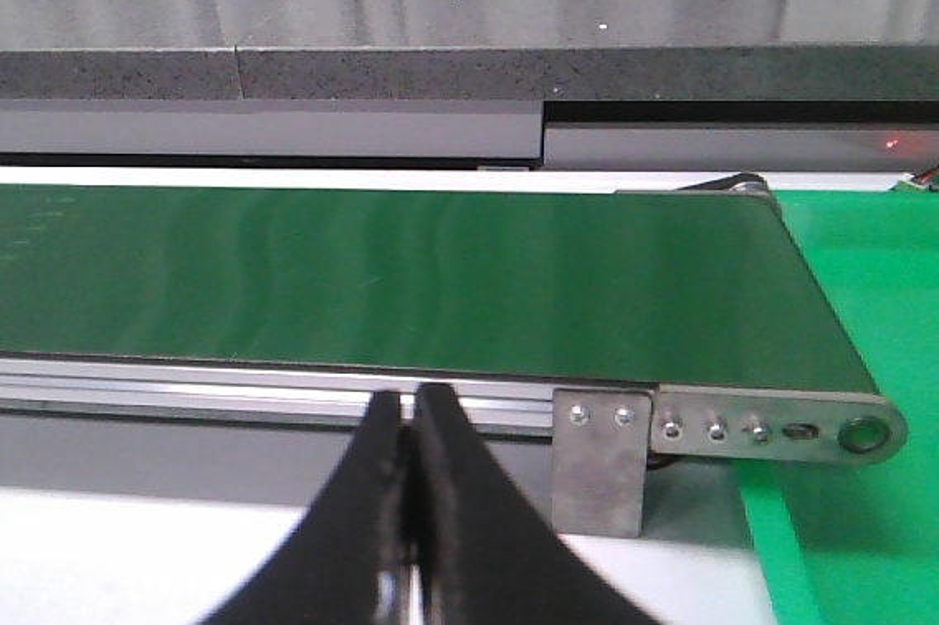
- Find the left/right offset of the green tray located at column 845, row 536 relative to the tips of the gripper. Round it.
- It comes to 16 cm to the right.
- Report the distance the metal bracket lies ahead of the fingertips along the gripper's heading. Round it.
- Around 15 cm forward.
- How much more forward travel do the fingers need to be level with the green tray located at column 845, row 536? Round it.
- Around 15 cm to go.
- lateral delta fingertips to the metal bracket
Round it.
- 7 cm to the right, roughly.
